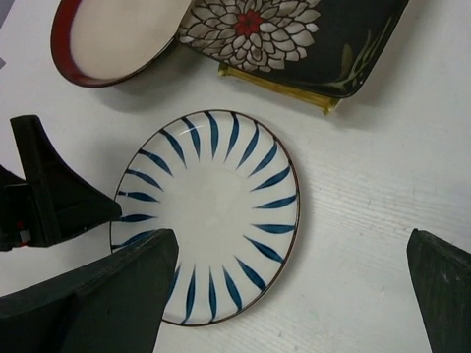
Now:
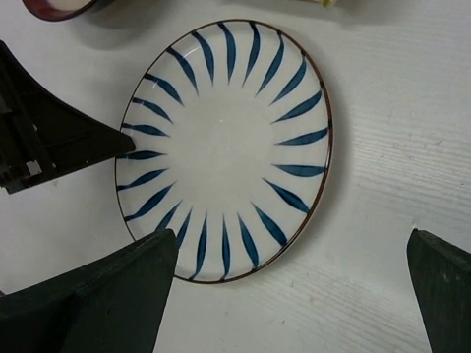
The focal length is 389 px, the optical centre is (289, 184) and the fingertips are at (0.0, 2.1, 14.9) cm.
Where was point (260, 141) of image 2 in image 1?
[240, 205]
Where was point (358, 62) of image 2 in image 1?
[343, 156]
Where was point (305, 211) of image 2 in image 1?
[280, 261]
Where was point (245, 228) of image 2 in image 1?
[229, 277]
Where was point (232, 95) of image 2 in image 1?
[215, 168]
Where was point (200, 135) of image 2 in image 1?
[188, 200]
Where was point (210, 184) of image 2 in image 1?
[198, 240]
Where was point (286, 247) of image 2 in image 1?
[265, 290]
